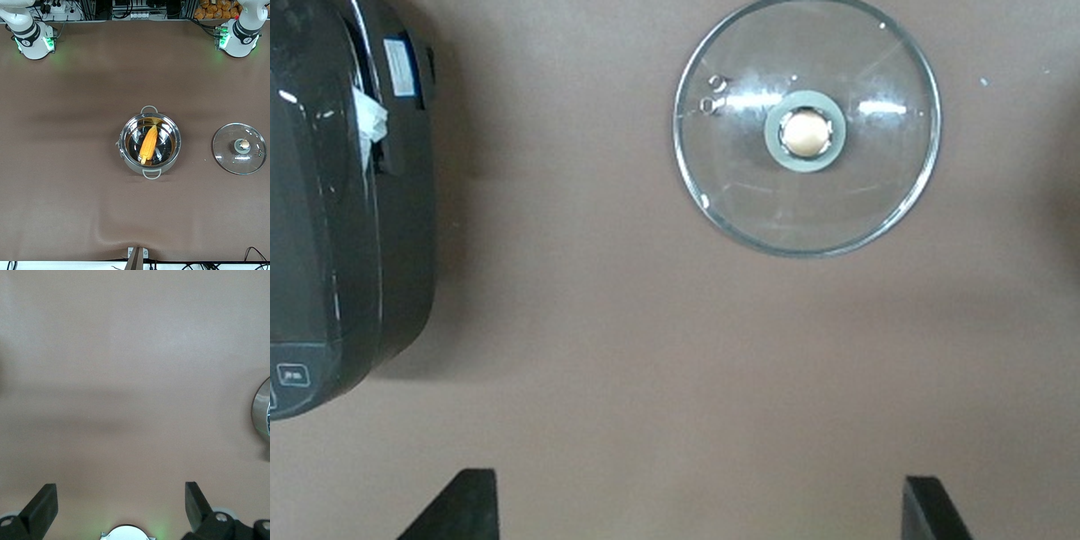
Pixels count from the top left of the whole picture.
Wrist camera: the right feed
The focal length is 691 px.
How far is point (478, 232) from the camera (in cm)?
66.4
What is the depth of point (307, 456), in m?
0.73
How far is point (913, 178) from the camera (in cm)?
63.5
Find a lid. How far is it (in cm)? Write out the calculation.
Pixel: (809, 121)
Endpoints: (673, 123), (938, 123)
Size in the image = 938 - 673 = 265 px
Real size ≈ 24.1 cm
Distance from the camera = focal length * real size / size in the image = 691 * 24.1 / 265 = 62.8 cm
